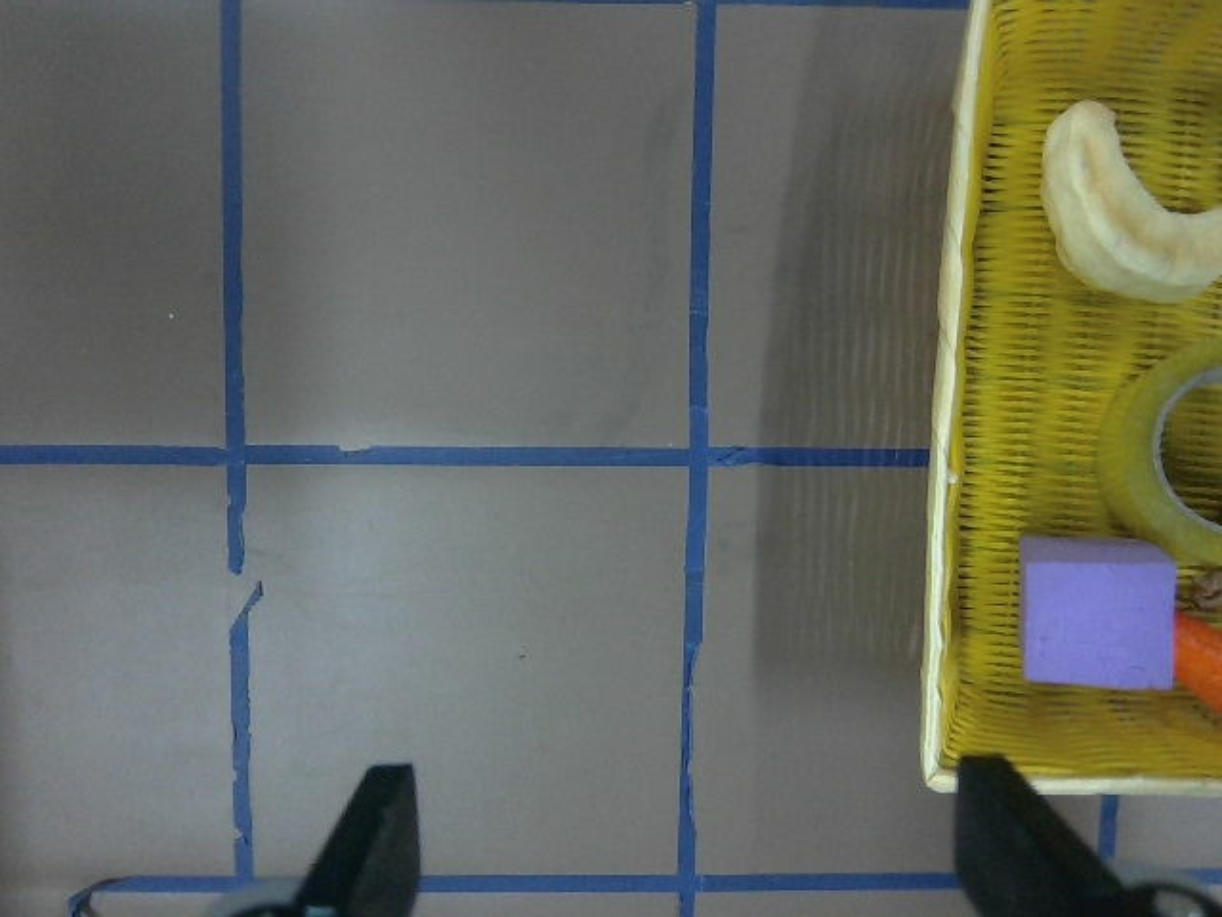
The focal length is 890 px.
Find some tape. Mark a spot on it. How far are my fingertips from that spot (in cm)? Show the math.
Where the fingertips would meet: at (681, 780), depth ≈ 16.0 cm
Tape: at (1138, 495), depth ≈ 41.9 cm
Forward = object depth - fingertip depth = 41.9 - 16.0 = 25.9 cm
Right of the fingertips ≈ 23.7 cm
Down from the fingertips ≈ -4.2 cm
Straight-line distance = sqrt(forward^2 + right^2 + down^2) = sqrt(25.9^2 + 23.7^2 + (-4.2)^2) = 35.4 cm
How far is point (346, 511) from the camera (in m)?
0.471
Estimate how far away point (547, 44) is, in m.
0.451
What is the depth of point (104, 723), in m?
0.479
